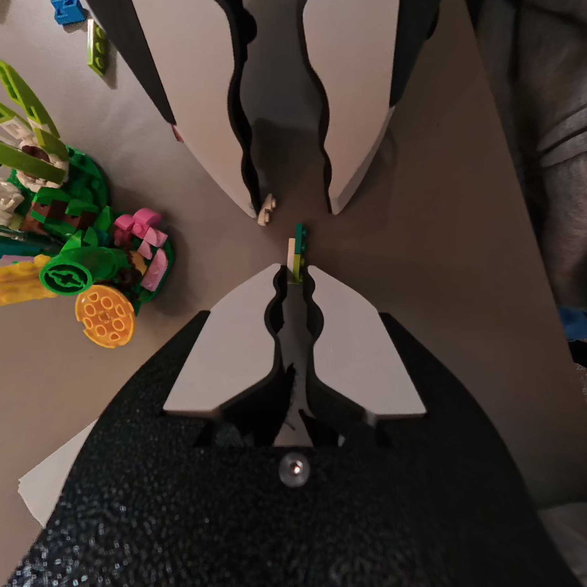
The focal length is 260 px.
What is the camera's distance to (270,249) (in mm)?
148

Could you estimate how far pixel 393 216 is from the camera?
0.463 feet

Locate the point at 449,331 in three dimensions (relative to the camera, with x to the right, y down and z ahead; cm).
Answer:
(8.4, 2.1, 14.2)

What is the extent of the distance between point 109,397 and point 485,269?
9.03 inches

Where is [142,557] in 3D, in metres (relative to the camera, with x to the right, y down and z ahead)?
(-0.023, 0.040, 0.040)

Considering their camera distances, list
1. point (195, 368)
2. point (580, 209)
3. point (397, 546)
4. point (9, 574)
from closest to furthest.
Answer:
point (397, 546), point (195, 368), point (580, 209), point (9, 574)

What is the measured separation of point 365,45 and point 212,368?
0.105 metres

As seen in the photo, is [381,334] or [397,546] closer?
[397,546]

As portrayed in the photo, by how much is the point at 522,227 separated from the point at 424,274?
54 mm

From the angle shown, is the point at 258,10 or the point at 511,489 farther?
the point at 258,10

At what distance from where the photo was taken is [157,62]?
82 millimetres

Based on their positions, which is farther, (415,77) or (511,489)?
(415,77)

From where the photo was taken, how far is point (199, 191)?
0.490 feet

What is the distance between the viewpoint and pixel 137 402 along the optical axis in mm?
65

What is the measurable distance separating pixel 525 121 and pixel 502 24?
6.6cm

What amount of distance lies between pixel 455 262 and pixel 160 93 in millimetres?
152

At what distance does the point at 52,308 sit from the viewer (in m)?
0.161

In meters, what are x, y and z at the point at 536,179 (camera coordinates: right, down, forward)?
(0.171, -0.080, 0.184)

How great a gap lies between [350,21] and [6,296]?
148mm

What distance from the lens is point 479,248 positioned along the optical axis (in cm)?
13.8

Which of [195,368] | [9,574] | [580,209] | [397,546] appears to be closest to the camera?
[397,546]

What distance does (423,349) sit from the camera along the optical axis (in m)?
0.081

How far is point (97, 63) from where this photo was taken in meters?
0.143
